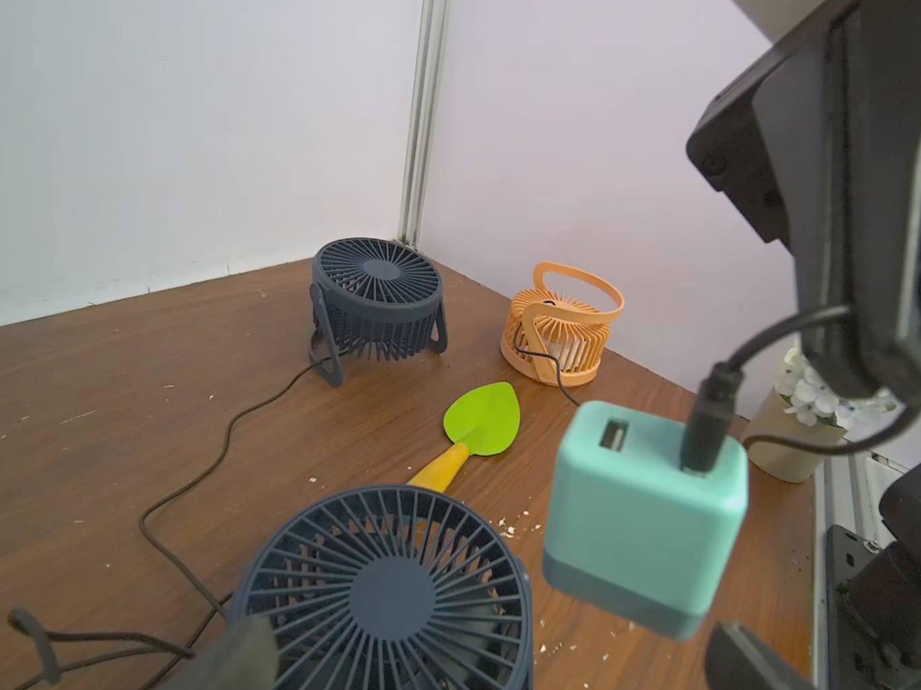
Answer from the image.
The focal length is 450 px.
> If a robot used the dark blue desk fan near (392, 600)'s position as its estimate of where the orange fan near (563, 331) is, which way would that estimate be off in the image, left or right?
left
> Rotate the picture 270 degrees clockwise. Does the orange fan near (563, 331) end up above or below the dark blue desk fan near (392, 600)?
above
> Does the dark blue desk fan near (392, 600) miss out on being the more distant of it and the green trowel from the lens?
yes
